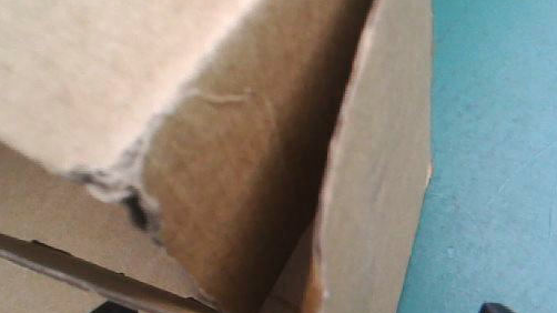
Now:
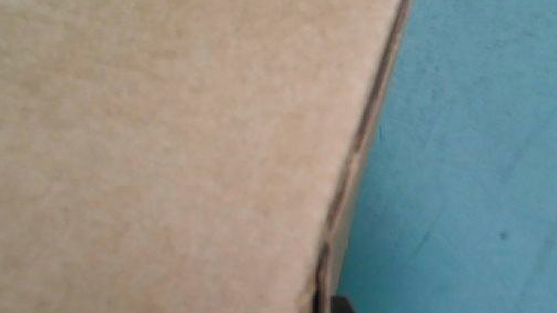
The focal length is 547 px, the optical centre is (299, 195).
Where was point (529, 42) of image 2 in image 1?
out of view
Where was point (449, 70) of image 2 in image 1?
out of view
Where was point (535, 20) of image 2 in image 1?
out of view
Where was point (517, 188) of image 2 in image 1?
out of view
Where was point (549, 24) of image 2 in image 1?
out of view
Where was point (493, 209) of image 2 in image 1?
out of view
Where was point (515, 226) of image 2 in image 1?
out of view
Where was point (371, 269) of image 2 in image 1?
out of view
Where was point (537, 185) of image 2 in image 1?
out of view
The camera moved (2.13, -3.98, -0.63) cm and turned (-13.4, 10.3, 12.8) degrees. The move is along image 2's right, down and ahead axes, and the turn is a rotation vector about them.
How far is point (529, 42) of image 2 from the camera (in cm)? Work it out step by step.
Match in image 1: out of view, so can't triangulate
Estimated depth ≈ 27.0 cm
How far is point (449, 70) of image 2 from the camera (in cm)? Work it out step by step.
Match in image 1: out of view, so can't triangulate
Estimated depth ≈ 27.2 cm
